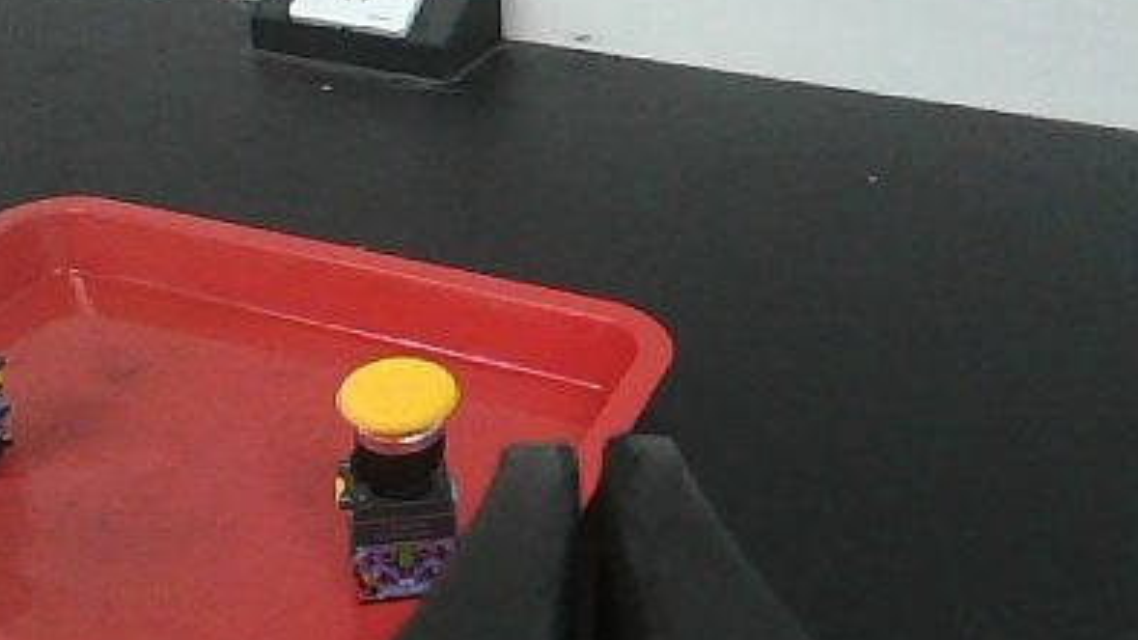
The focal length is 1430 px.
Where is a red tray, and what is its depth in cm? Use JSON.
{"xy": [146, 560], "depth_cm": 50.1}
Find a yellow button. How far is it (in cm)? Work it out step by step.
Position in the image: (398, 395)
Opposite edges: (337, 396), (458, 396)
Size in pixels = 458 - 337 = 121 px
Real size ~ 3.9 cm
Depth = focal length * real size / size in pixels = 1430 * 3.9 / 121 = 46.1 cm
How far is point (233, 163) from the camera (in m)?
0.804
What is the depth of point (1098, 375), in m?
0.625
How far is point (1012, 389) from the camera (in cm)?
61.1
